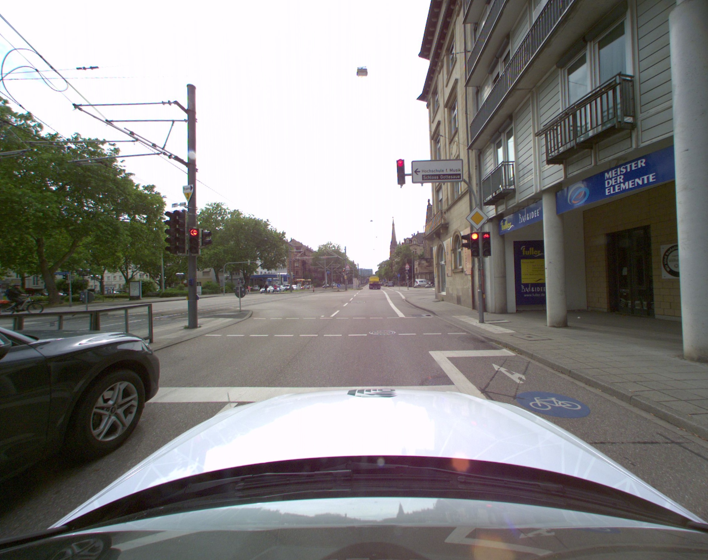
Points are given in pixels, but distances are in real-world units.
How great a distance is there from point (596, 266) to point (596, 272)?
0.23 meters

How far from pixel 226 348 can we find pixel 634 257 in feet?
50.4

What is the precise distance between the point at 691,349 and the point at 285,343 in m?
7.61

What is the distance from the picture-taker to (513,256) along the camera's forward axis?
11904 mm

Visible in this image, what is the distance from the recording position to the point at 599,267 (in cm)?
1096

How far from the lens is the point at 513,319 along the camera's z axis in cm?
1012

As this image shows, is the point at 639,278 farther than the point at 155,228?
No

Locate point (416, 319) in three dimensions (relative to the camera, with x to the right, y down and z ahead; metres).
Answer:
(2.40, 1.52, 11.14)

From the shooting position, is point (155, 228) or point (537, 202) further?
point (155, 228)

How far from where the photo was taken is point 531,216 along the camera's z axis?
9.29 m

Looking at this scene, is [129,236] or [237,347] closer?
[237,347]

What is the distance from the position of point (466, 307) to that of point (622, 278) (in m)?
6.25

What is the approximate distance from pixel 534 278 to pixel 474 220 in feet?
14.4

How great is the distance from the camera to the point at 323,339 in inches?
298

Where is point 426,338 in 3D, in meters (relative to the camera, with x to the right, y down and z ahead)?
(1.85, 1.49, 7.36)

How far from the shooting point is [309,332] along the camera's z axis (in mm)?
8642

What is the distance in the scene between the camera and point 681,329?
4.62 metres

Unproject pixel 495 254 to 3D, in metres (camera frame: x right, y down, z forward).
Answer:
(5.86, -1.04, 11.85)

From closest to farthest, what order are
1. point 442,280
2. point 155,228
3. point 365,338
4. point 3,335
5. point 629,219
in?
point 3,335
point 365,338
point 629,219
point 442,280
point 155,228

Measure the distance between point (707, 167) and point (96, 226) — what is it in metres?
39.1

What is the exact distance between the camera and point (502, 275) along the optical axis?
462 inches

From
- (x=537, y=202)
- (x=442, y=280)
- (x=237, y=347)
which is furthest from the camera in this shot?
(x=442, y=280)

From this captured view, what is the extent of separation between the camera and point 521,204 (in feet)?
34.3
